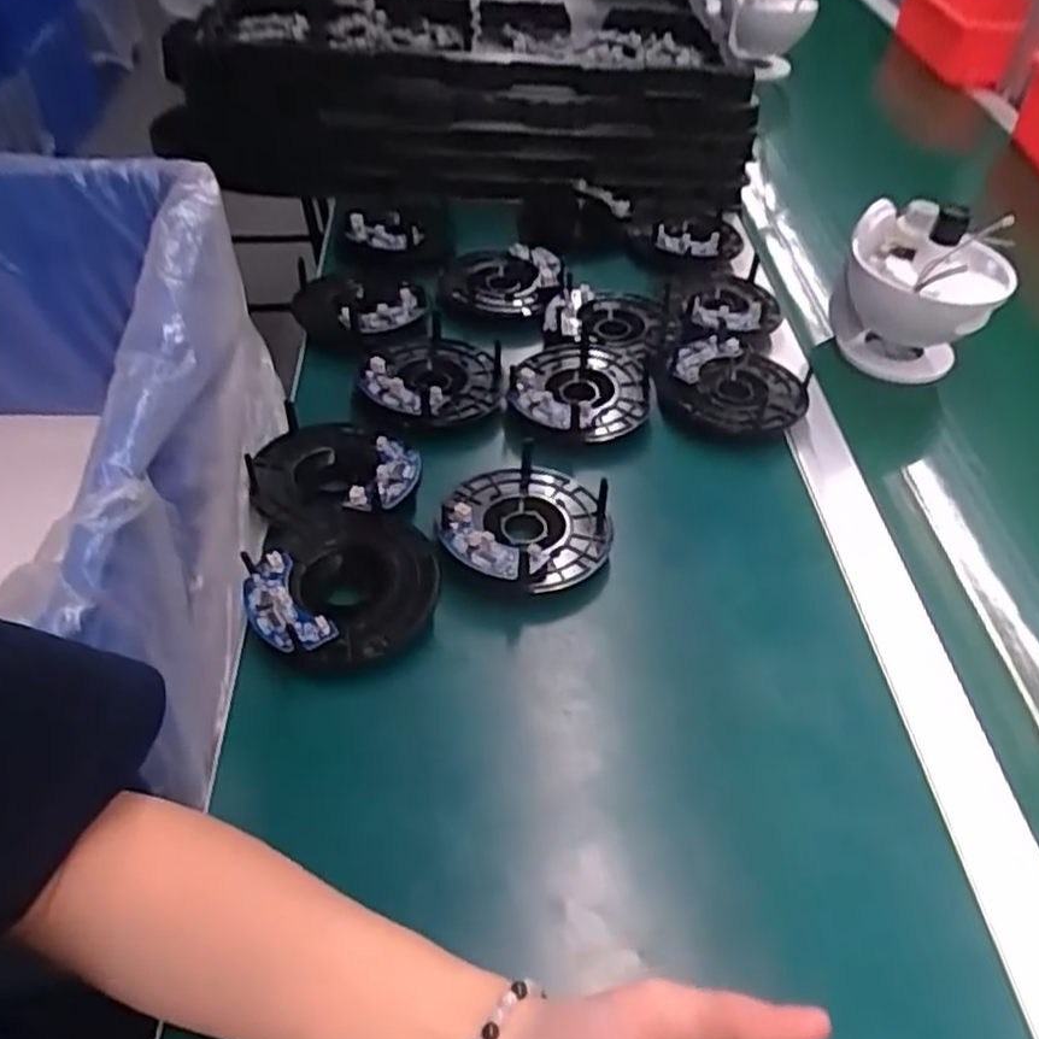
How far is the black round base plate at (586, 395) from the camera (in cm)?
59.2
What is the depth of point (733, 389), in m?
0.60
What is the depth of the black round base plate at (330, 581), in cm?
46.3
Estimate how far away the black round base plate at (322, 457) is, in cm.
51.4
